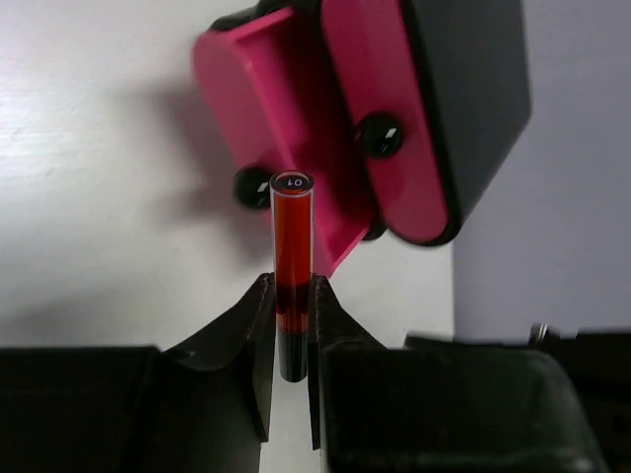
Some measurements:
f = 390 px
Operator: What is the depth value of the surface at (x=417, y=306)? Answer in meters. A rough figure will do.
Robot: about 0.62 meters
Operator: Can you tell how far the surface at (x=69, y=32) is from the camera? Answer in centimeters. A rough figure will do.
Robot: about 25 centimeters
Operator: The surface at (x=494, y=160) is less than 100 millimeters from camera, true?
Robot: no
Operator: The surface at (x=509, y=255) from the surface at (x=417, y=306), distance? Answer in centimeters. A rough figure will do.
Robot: about 21 centimeters
